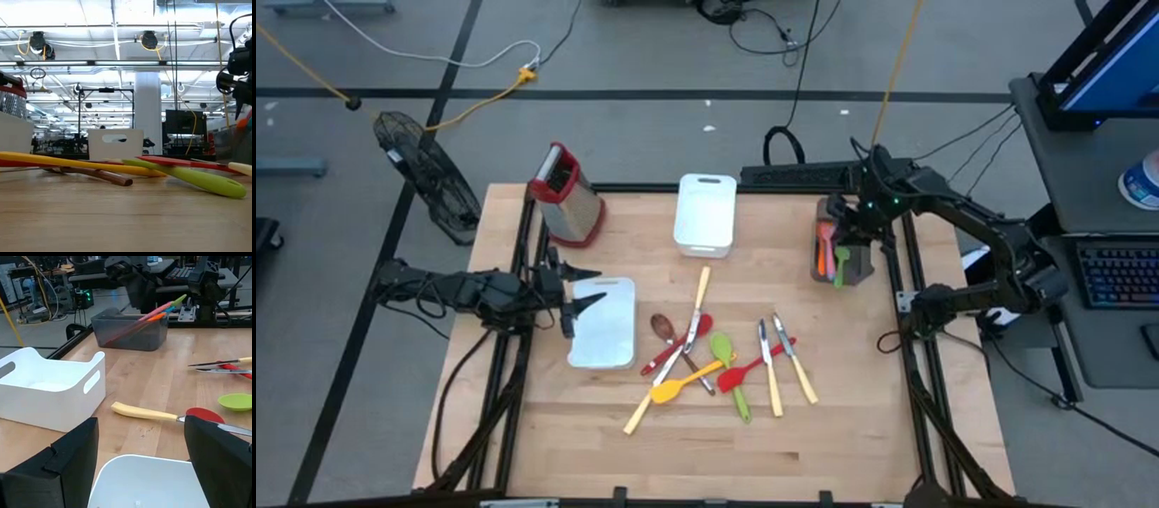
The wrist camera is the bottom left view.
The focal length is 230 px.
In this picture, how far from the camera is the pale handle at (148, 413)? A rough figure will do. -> 34 centimeters.
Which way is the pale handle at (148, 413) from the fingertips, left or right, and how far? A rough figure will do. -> Right: 3 centimeters.
